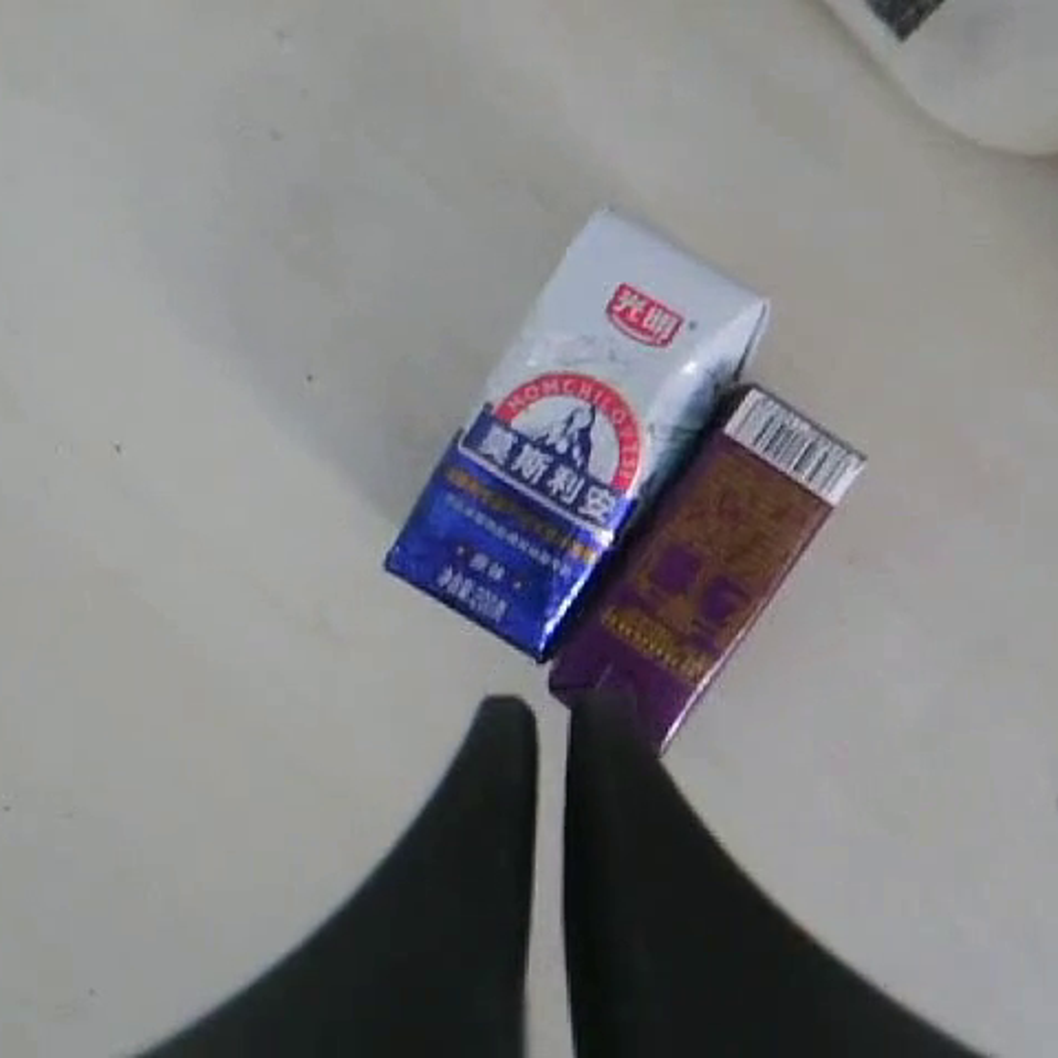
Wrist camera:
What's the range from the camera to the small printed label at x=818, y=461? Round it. ~24 centimeters.
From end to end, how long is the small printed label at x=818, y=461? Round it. ~3 centimeters.
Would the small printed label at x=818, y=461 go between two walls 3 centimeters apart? Yes.
